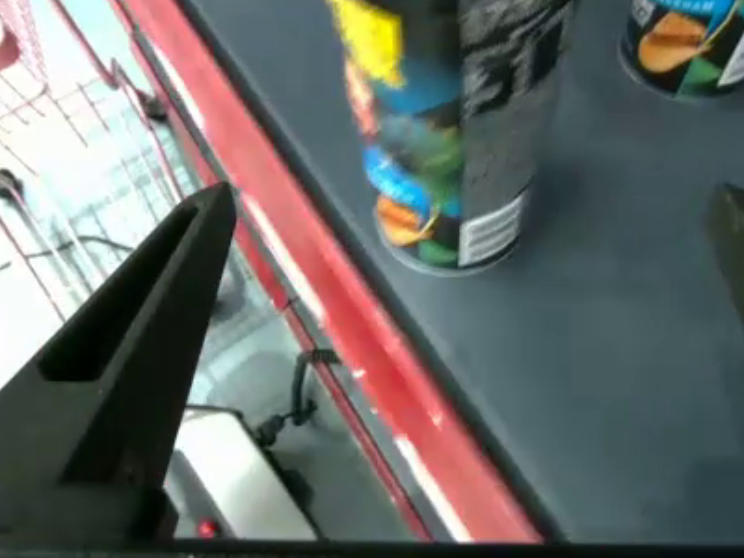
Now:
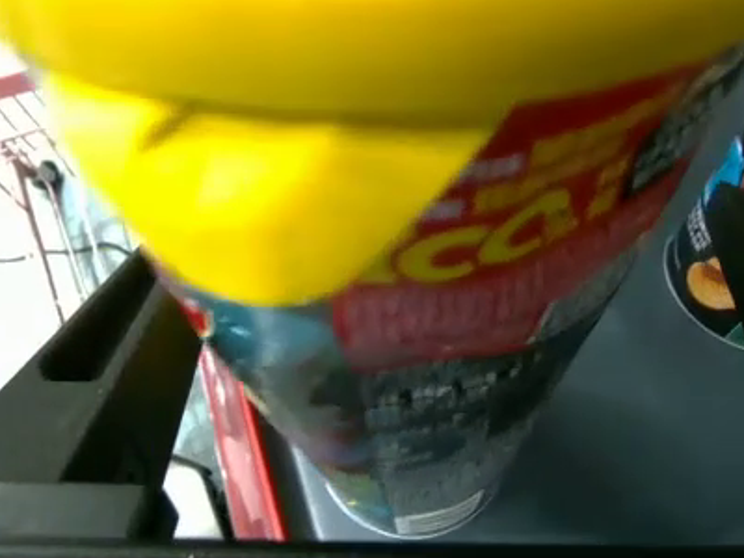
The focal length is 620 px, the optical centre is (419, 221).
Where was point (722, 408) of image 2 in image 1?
[682, 145]
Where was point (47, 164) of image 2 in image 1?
[3, 172]
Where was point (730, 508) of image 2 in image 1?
[699, 209]
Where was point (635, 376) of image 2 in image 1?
[612, 136]
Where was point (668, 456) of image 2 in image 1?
[647, 184]
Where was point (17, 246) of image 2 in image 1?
out of view
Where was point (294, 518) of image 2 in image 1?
[374, 282]
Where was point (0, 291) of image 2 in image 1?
out of view
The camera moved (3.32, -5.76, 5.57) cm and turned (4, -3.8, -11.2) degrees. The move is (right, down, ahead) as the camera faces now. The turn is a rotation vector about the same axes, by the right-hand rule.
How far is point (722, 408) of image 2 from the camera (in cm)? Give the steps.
Match in image 1: (682, 145)
Lens distortion: small
Without the rotation = (682, 145) rotated by (-4, 3.8, 11.2) degrees = (737, 245)
Shift in y = 245 - 408 = -163 px
Pixels from centre = 245 - 221 = 24 px
Depth = (focal length * move down - pixels from centre * move ahead) / shift = (620 * (-5.76) - 24 * 5.57) / (-163) = (-3571.2 - 133.68) / (-163) = -3704.88 / (-163) = 22.7 cm
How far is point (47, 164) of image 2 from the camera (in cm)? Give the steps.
Match in image 1: (3, 172)
Lens distortion: small
Without the rotation = (3, 172) rotated by (-4, 3.8, 11.2) degrees = (75, 144)
Shift in x = 75 - 47 = 28 px
Pixels from centre = 75 - 419 = -344 px
Depth = (focal length * move right - pixels from centre * move ahead) / shift = (620 * 3.32 - (-344) * 5.57) / 28 = (2058.4 - (-1916.08)) / 28 = 3974.48 / 28 = 141.9 cm
